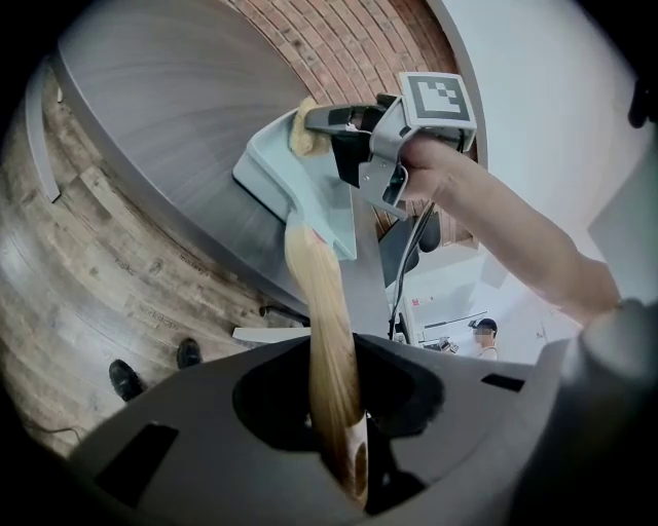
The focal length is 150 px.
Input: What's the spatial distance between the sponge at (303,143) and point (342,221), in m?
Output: Approximately 0.117 metres.
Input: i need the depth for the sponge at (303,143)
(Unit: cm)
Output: That's 16.9 centimetres.
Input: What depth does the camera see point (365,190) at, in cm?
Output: Maybe 14.9 centimetres.
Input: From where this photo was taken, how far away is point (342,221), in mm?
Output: About 216 millimetres from the camera.
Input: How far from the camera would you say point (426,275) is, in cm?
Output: Its depth is about 115.4 centimetres.
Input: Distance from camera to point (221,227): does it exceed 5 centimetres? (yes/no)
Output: yes
